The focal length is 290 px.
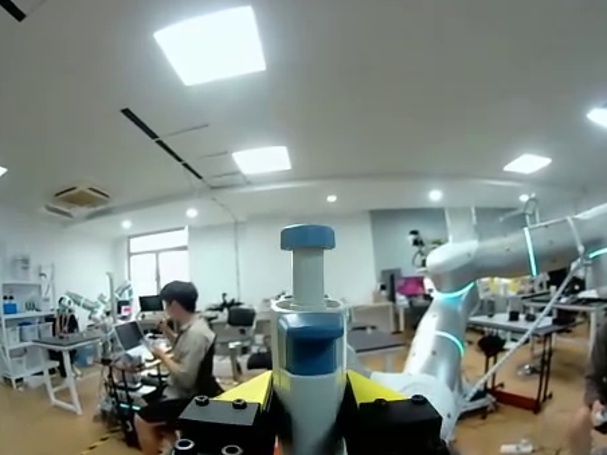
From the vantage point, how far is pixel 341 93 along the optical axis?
2125 millimetres

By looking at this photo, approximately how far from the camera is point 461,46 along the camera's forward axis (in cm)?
144.1

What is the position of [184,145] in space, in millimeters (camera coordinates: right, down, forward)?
(-1187, -857, 2630)

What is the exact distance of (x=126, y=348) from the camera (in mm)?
1668

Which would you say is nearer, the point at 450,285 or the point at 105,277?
the point at 450,285

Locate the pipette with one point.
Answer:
(308, 321)

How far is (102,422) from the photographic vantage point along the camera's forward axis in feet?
5.506

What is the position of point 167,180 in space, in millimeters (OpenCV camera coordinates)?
(-1758, -656, 3385)

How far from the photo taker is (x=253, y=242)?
534.1 cm

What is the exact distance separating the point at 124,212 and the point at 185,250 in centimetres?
168.5

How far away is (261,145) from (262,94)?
874 millimetres

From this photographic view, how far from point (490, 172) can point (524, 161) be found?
26.12 inches

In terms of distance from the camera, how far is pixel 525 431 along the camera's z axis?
114.4 centimetres

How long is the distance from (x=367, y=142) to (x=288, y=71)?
57.38 inches

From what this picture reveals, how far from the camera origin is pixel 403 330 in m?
4.611

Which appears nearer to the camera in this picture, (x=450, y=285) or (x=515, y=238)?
(x=515, y=238)

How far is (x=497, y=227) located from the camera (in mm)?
5438

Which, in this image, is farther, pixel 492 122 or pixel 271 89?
pixel 492 122
